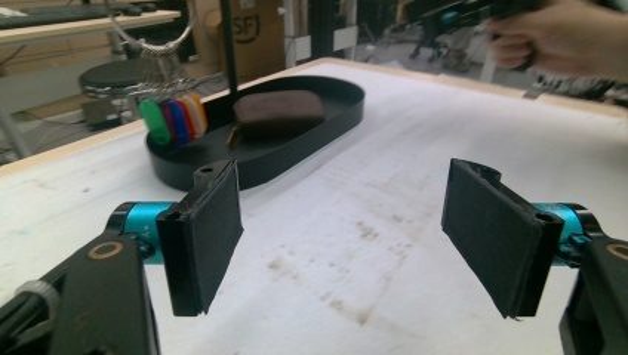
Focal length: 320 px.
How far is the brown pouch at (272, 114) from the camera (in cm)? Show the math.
Actual size ~ 10.7 cm
Opposite edges: (236, 121), (322, 105)
Apparent size = sqrt((322 - 236)**2 + (121 - 105)**2) = 87 px
Distance from the camera = focal length * actual size / apparent size = 320 * 10.7 / 87 = 39.4 cm
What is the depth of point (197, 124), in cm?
34.9
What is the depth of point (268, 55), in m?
2.624
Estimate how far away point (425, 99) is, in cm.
49.7
